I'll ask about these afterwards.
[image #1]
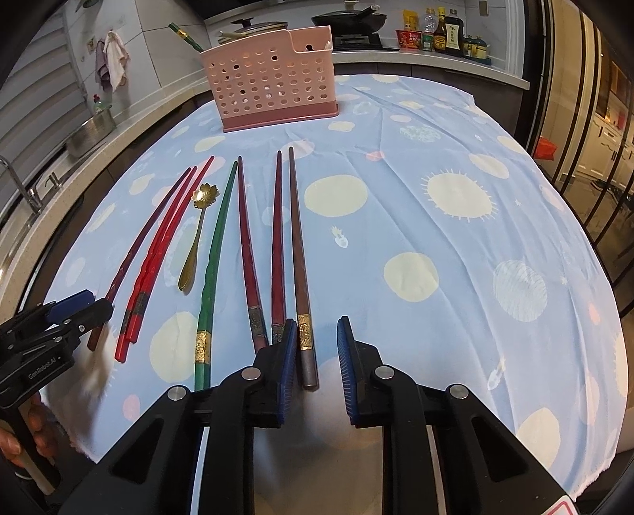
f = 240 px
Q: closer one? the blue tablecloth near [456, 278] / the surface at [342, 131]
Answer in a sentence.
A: When the blue tablecloth near [456, 278] and the surface at [342, 131] are compared by distance to the camera, the closer is the blue tablecloth near [456, 278].
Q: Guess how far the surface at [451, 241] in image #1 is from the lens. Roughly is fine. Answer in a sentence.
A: The distance between the camera and the surface at [451, 241] in image #1 comes out to 6 inches.
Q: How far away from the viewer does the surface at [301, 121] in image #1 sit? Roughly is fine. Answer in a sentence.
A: The surface at [301, 121] in image #1 appears at a camera distance of 12 inches.
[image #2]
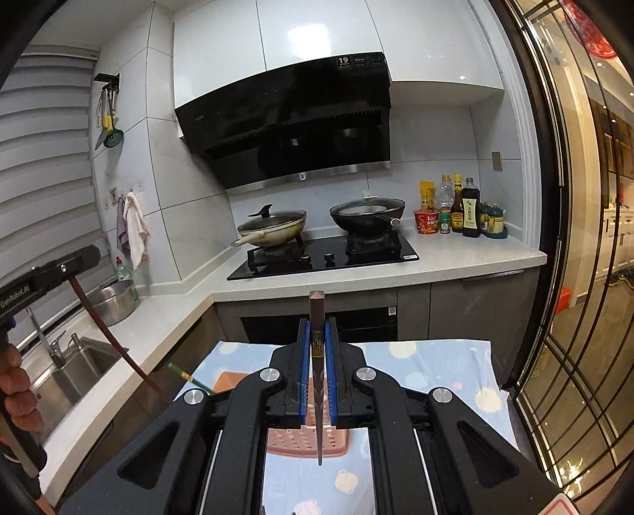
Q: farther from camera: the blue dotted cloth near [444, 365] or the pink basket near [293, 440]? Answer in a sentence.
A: Of the blue dotted cloth near [444, 365] and the pink basket near [293, 440], the one with the larger depth is the blue dotted cloth.
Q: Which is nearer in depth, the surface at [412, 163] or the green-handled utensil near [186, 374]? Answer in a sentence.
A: The nearer to the camera, of the surface at [412, 163] and the green-handled utensil near [186, 374], is the green-handled utensil near [186, 374].
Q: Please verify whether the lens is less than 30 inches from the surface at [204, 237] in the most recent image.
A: No.
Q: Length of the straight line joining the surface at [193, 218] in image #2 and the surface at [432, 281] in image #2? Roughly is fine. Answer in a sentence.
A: The actual distance between the surface at [193, 218] in image #2 and the surface at [432, 281] in image #2 is close to 40 inches.
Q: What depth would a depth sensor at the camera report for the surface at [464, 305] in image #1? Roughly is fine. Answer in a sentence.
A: The picture puts the surface at [464, 305] in image #1 at a depth of 5 inches.
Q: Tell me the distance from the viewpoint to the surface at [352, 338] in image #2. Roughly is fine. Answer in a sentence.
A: The surface at [352, 338] in image #2 is at a depth of 35 inches.
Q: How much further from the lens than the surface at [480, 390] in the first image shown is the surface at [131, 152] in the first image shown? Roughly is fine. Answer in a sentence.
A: Along the viewing axis, the surface at [131, 152] in the first image shown lies beyond the surface at [480, 390] in the first image shown by 14 inches.
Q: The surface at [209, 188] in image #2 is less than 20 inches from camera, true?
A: No.
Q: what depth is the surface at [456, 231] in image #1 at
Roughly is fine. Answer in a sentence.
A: From the lens, the surface at [456, 231] in image #1 is about 6 inches away.
